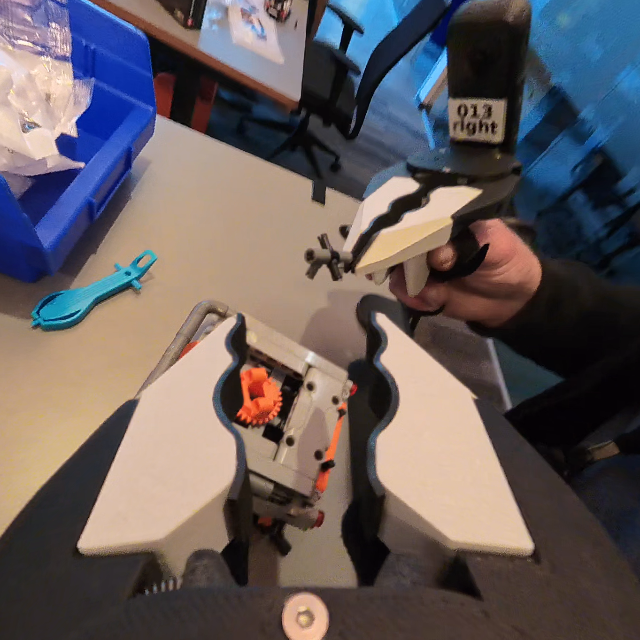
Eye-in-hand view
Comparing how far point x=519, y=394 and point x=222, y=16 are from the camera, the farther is point x=519, y=394.
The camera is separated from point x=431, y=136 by 3734 mm.
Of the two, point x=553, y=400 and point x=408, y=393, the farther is point x=553, y=400.
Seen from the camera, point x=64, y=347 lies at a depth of 256 mm.
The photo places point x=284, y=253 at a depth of 415 mm.
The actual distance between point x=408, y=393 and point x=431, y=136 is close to 4137 mm.
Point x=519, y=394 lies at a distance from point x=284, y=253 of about 2166 mm.
